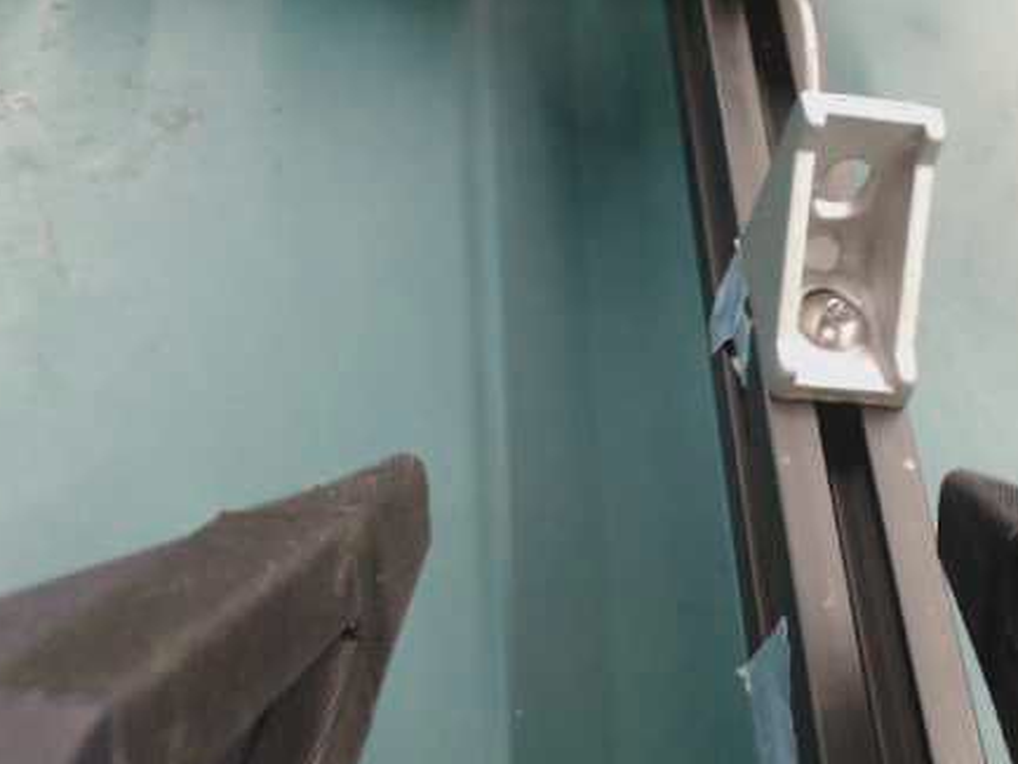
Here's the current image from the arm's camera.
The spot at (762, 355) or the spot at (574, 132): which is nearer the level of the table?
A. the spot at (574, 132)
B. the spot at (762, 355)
A. the spot at (574, 132)
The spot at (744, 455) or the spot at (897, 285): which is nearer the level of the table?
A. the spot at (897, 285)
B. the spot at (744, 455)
B. the spot at (744, 455)
